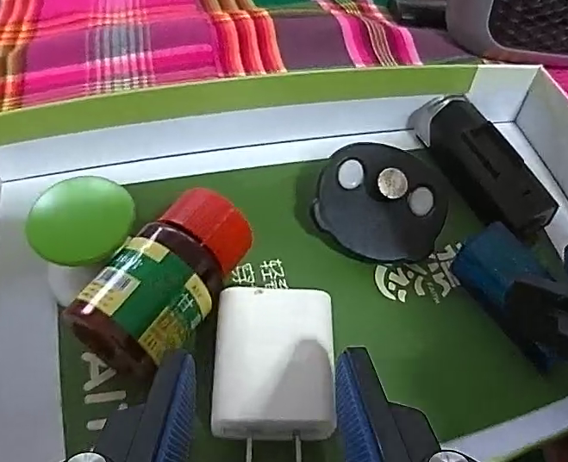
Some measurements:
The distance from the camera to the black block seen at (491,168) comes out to nineteen centimetres.
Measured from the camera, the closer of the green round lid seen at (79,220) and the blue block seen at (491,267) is the green round lid.
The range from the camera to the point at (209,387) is fifteen centimetres.
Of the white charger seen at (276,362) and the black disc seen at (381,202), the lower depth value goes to the white charger.
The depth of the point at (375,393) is ten centimetres.
